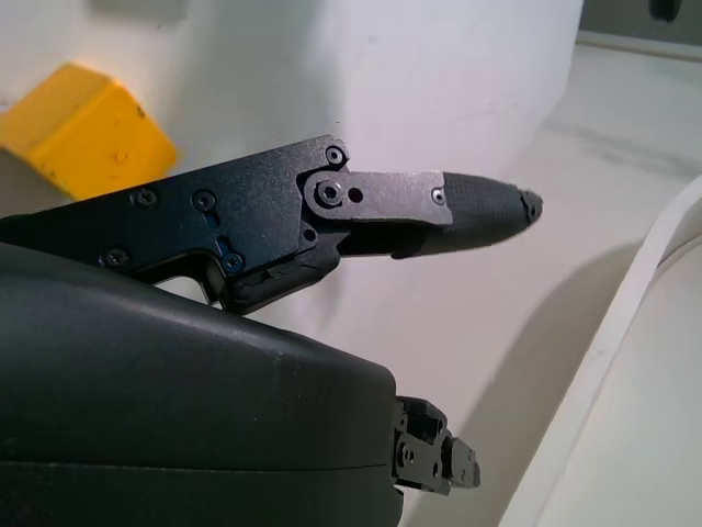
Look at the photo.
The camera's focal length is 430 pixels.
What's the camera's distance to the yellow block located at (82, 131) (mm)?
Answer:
175
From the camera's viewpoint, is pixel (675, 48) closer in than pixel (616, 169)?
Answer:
no
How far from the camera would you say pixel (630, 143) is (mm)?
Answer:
1072
